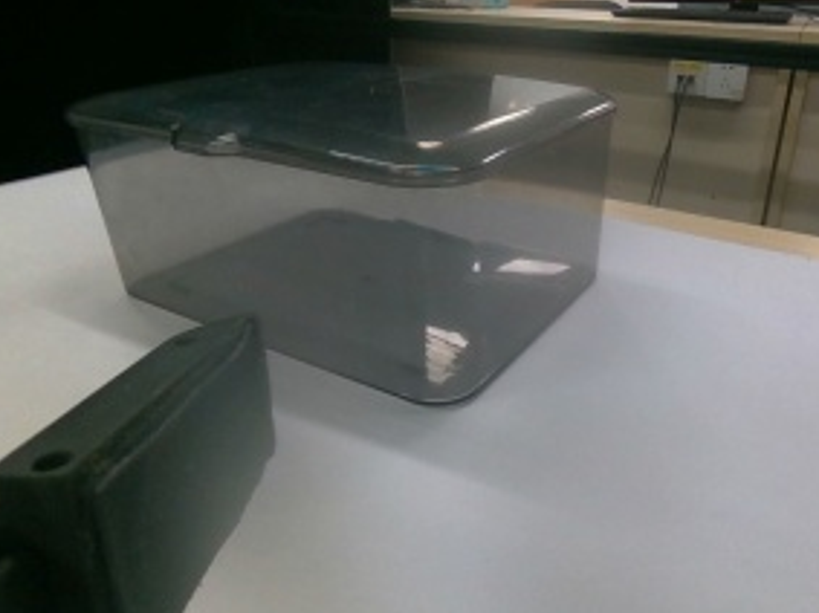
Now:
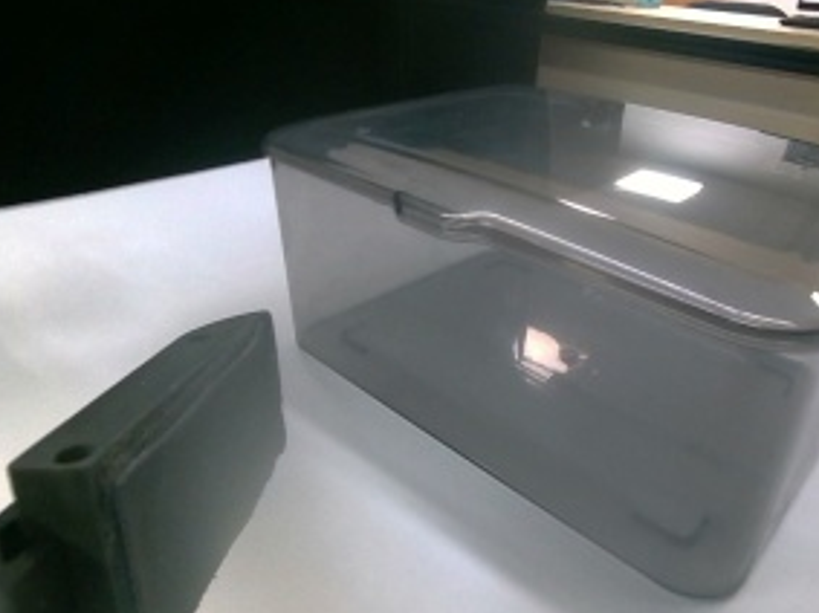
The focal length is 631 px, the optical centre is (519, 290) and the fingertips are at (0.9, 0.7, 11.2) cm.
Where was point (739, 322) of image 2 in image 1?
[392, 174]
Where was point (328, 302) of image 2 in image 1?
[152, 253]
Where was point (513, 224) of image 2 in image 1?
[257, 137]
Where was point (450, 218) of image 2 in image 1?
[213, 143]
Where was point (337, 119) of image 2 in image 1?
[140, 91]
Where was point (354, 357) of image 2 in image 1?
[180, 296]
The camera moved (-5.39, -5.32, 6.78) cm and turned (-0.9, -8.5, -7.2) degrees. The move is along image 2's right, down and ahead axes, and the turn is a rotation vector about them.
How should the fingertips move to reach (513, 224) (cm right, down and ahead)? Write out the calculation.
Same point in image 1: (257, 137)
Lens distortion: small
With the camera's turn undone = (257, 137) rotated by (0.9, 8.5, 7.2) degrees = (381, 109)
Parallax in x = 381 - 513 = -132 px
Pixels from centre = 381 - 519 = -138 px
Depth = (focal length * move right - pixels from centre * move ahead) / parallax = (631 * (-5.39) - (-138) * 6.78) / (-132) = (-3401.09 - (-935.64)) / (-132) = -2465.45 / (-132) = 18.7 cm
Right of the camera = (x - centre x) * depth / focal length = (513 - 519) * 18.7 / 631 = -0.2 cm
Down from the camera = (y - centre y) * depth / focal length = (224 - 290) * 18.7 / 631 = -2.0 cm
From the fingertips = (right, down, depth) - fingertips = (-0.2, -2.0, 18.7) - (0.9, 0.7, 11.2) = (-1.1, -2.7, 7.5) cm
Between the fingers? no
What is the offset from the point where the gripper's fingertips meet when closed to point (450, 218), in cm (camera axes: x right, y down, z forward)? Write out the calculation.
Same point in image 1: (213, 143)
Lens distortion: small
With the camera's turn undone = (213, 143) rotated by (0.9, 8.5, 7.2) degrees = (340, 111)
Parallax in x = 340 - 450 = -110 px
Pixels from centre = 340 - 519 = -179 px
Depth = (focal length * move right - pixels from centre * move ahead) / parallax = (631 * (-5.39) - (-179) * 6.78) / (-110) = (-3401.09 - (-1213.62)) / (-110) = -2187.47 / (-110) = 19.9 cm
Right of the camera = (x - centre x) * depth / focal length = (450 - 519) * 19.9 / 631 = -2.2 cm
Down from the camera = (y - centre y) * depth / focal length = (218 - 290) * 19.9 / 631 = -2.3 cm
From the fingertips = (right, down, depth) - fingertips = (-2.2, -2.3, 19.9) - (0.9, 0.7, 11.2) = (-3.1, -3.0, 8.7) cm
Between the fingers? no
